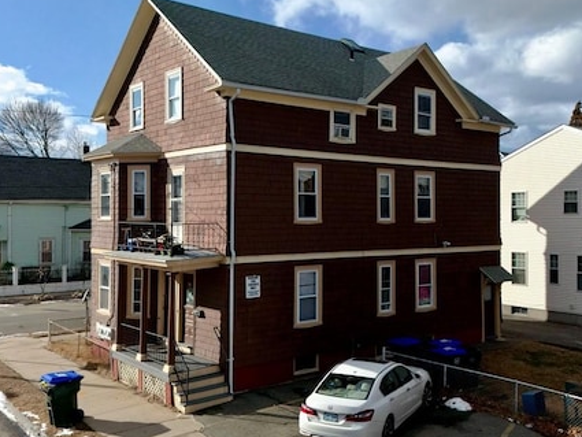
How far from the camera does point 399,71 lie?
19.7 meters

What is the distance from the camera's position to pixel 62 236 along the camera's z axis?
40.2 m

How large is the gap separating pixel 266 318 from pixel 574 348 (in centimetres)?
1279

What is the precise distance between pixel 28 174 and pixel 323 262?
31134mm

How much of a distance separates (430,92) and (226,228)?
9950mm

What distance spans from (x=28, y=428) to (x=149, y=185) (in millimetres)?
8275

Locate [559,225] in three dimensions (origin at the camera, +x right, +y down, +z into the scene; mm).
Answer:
(13045, 330, 27193)

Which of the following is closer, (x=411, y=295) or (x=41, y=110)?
(x=411, y=295)

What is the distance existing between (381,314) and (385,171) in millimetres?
4958

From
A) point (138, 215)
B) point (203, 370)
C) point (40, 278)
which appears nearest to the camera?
point (203, 370)

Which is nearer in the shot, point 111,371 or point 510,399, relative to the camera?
point 510,399

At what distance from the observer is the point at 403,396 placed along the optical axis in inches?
506

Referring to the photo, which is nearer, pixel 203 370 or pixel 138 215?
pixel 203 370

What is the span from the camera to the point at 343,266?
60.7ft

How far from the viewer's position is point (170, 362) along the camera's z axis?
1509 centimetres

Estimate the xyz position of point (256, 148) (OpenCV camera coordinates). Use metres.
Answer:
(-1.00, -2.04, 16.50)

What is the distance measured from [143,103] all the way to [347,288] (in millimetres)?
9581

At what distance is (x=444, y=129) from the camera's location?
2147 cm

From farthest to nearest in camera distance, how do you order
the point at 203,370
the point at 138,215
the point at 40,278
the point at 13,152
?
the point at 13,152 → the point at 40,278 → the point at 138,215 → the point at 203,370

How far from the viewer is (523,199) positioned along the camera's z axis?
29.2m

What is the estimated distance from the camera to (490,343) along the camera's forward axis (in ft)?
73.7

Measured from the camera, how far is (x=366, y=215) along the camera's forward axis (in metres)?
19.2

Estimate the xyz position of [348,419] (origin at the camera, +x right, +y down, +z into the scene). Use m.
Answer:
(1.17, 4.08, 11.47)
